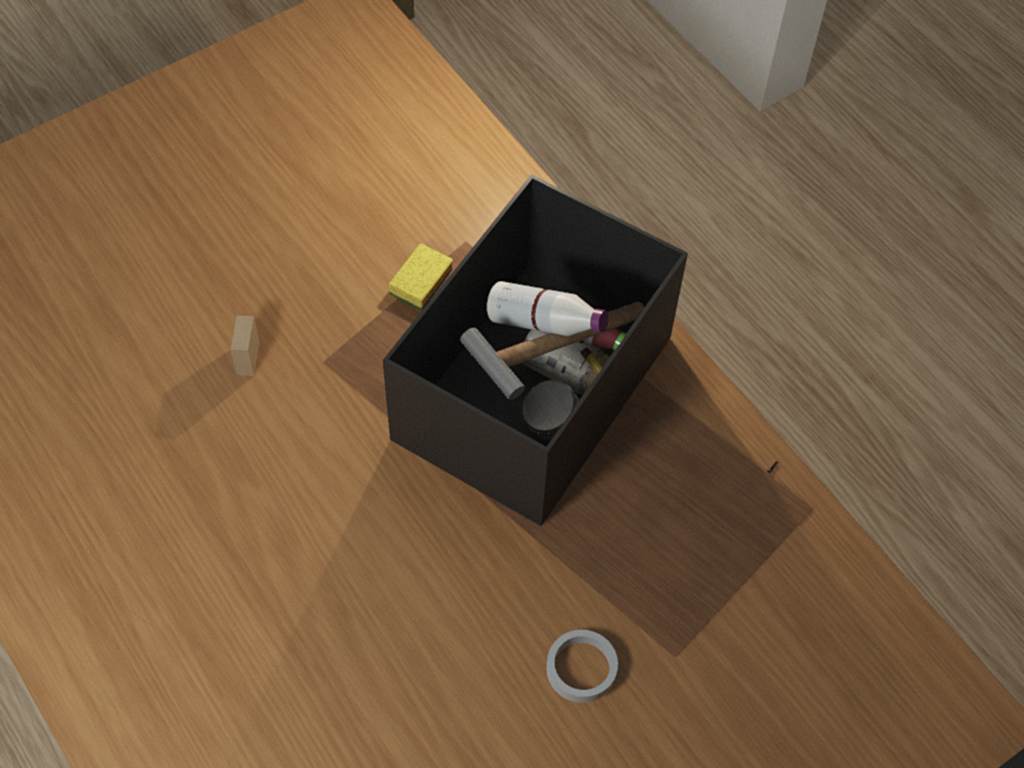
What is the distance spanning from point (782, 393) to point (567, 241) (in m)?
1.034

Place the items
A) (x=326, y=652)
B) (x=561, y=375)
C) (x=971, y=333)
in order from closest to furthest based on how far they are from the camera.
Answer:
(x=326, y=652) < (x=561, y=375) < (x=971, y=333)

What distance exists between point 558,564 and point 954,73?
2.055 m

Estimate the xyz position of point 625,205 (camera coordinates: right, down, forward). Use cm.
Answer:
(25.3, -39.8, 344.1)

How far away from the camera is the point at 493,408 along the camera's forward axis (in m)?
2.285

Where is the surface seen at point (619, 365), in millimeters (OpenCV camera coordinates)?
(149, -26, 2131)

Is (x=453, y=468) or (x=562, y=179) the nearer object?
(x=453, y=468)

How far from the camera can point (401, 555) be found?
216.4 centimetres

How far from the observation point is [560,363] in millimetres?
2254

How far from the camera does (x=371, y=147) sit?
2.544 m

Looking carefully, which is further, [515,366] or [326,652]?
[515,366]

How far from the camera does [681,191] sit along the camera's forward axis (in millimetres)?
3465

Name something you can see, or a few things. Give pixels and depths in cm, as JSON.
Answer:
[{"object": "battery", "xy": [591, 359], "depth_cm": 223.1}, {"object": "can", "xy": [547, 408], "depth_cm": 223.4}]

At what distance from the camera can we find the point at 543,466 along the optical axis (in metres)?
2.040

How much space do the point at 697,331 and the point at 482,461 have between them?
1236 millimetres

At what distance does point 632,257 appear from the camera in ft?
7.369

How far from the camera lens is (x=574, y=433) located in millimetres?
2087

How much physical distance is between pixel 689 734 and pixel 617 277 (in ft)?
2.238
